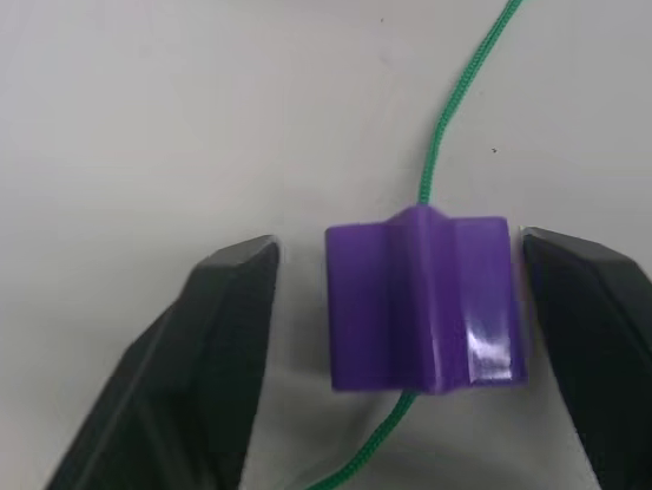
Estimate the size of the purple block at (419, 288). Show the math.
Actual span ≈ 2.8 cm
Endpoints: (410, 207), (431, 392)
Span in pixels = sqrt((431 - 410)^2 + (392 - 207)^2) = 186 px
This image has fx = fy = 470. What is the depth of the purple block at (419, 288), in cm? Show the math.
Distance = focal length * actual span / span in pixels = 470 * 2.8 / 186 = 7.1 cm
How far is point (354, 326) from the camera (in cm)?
7.9
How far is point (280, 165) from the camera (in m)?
0.110
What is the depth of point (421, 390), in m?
0.068
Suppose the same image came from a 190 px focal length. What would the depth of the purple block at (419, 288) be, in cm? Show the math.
Distance = focal length * actual span / span in pixels = 190 * 2.8 / 186 = 2.9 cm
